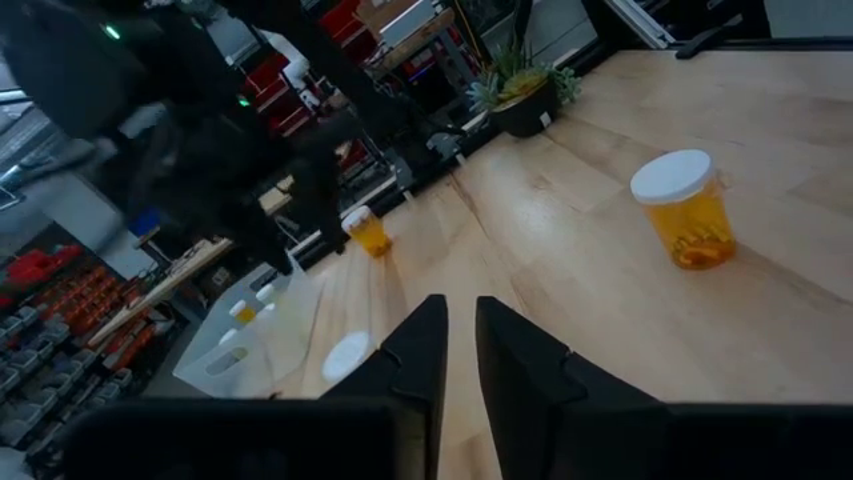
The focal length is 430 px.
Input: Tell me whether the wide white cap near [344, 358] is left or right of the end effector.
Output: left
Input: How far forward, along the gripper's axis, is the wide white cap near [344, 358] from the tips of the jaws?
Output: roughly 29.3 centimetres
